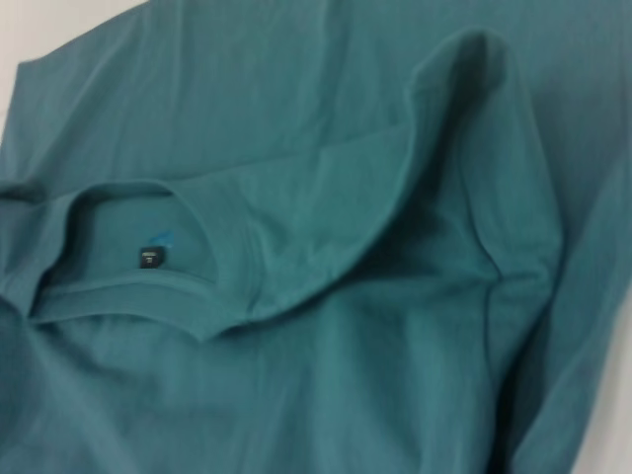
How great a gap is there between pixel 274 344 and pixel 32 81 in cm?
41.8

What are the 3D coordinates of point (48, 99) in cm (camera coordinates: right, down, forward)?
(-24.3, -12.6, 53.7)

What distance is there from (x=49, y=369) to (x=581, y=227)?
1.070 feet

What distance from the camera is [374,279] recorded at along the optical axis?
0.950ft

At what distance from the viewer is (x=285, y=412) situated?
28.9 centimetres

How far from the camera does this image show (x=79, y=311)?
0.398 metres

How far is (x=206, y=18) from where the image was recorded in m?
0.463

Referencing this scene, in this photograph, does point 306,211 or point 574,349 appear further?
point 306,211

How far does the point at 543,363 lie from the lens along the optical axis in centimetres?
24.1

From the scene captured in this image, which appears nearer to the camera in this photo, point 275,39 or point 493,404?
point 493,404

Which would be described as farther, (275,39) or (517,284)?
(275,39)

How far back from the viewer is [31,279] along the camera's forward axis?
42.8 cm

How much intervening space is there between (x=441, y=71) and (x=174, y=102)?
25.9 centimetres

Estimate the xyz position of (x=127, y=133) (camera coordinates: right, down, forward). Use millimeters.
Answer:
(-146, -81, 454)

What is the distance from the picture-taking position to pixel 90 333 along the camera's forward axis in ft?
1.274

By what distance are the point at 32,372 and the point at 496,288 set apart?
309 millimetres

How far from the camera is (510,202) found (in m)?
0.260

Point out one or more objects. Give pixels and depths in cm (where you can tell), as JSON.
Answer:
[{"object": "label", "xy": [149, 256], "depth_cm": 38.7}, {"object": "shirt", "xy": [346, 247]}]
